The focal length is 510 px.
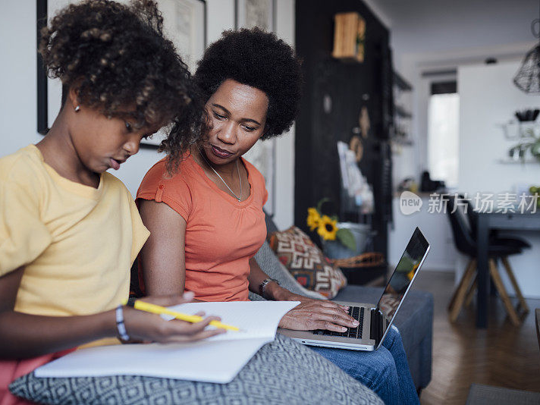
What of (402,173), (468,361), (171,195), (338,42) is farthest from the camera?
(402,173)

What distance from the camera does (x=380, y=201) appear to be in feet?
17.9

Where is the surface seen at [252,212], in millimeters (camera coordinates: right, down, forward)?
(-48, 29, 1428)

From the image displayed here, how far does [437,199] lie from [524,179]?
1.14 metres

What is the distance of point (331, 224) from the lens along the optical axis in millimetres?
3088

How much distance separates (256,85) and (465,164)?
396cm

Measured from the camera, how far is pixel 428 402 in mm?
2248

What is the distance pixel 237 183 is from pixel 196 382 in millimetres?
821

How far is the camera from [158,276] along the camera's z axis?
1176 millimetres

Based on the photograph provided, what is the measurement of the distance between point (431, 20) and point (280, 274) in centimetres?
464

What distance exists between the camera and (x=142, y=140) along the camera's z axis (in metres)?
2.05

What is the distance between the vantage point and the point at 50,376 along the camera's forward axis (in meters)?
0.78

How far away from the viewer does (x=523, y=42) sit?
18.7ft

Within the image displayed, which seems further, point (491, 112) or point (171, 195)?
point (491, 112)

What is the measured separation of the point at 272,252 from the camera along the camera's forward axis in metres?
2.19

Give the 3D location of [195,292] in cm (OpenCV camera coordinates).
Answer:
(-20, 24, 133)

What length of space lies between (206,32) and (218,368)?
1.94 metres

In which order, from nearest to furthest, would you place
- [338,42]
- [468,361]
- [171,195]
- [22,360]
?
[22,360], [171,195], [468,361], [338,42]

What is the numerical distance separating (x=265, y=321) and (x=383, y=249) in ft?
16.4

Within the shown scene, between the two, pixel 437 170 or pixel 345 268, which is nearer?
pixel 345 268

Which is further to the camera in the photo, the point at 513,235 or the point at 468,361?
the point at 513,235

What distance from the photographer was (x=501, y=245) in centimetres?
416

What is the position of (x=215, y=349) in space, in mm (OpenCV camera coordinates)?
(-91, 242, 835)
